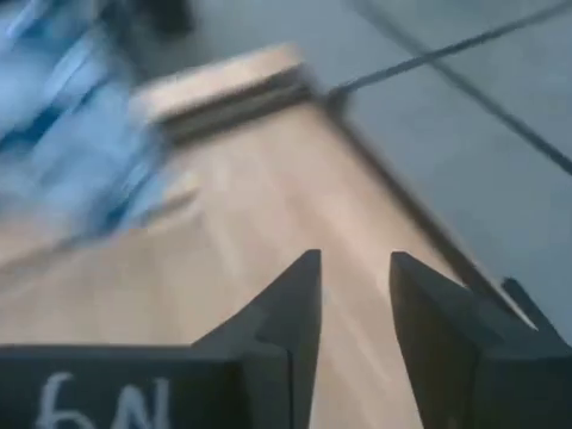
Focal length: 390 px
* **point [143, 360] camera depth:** 38 mm
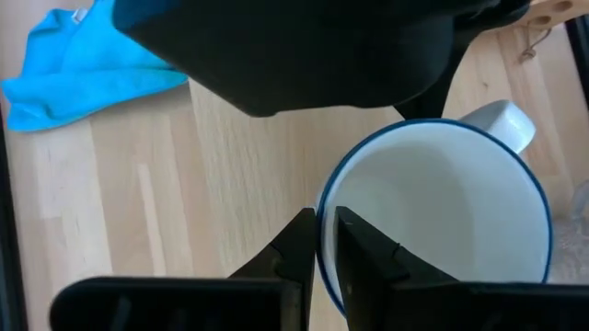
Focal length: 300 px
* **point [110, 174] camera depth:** 346 mm
